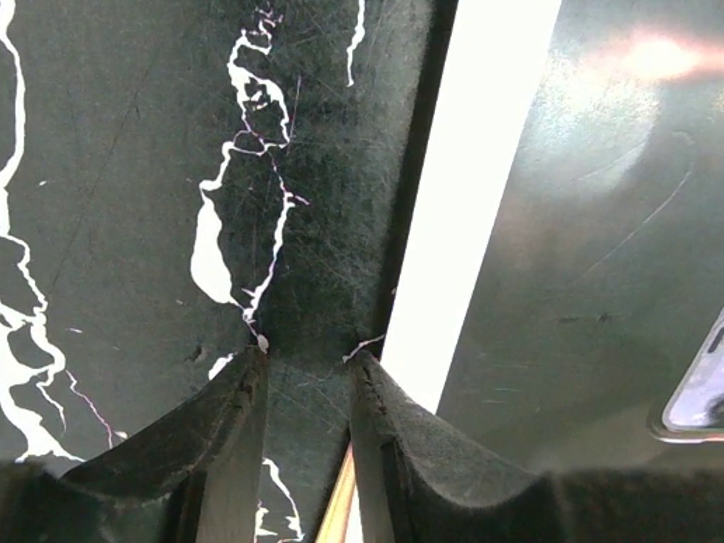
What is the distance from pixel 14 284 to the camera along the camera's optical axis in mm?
130

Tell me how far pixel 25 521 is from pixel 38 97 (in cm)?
9.6

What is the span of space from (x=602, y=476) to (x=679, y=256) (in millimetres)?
112

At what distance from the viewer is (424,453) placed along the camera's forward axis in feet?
0.271

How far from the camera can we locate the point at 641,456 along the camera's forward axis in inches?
6.70

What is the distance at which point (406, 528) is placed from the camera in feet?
0.197

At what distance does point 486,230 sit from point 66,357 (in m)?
0.103

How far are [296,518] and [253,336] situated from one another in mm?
77

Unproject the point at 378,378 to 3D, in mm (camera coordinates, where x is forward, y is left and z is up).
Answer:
(120, -3, -21)

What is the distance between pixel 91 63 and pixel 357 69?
47 mm

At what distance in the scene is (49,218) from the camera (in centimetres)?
12.1

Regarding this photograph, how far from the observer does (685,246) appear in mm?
130

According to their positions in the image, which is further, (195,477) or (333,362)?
(333,362)

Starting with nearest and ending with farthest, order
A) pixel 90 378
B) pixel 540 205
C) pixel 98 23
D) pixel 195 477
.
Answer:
pixel 195 477 → pixel 98 23 → pixel 540 205 → pixel 90 378

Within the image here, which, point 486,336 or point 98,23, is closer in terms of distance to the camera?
point 98,23

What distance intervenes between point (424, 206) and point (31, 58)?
3.03 inches

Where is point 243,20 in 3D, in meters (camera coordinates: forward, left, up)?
(0.102, 0.020, 0.043)

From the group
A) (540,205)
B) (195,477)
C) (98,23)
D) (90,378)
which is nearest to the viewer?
(195,477)

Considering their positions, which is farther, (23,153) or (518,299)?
(518,299)

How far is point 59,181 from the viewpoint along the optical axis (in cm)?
11.7

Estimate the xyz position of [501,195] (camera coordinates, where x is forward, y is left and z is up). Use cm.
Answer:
(12.1, -2.7, 1.5)

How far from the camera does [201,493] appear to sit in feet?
0.218

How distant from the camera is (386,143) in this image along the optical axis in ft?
0.384
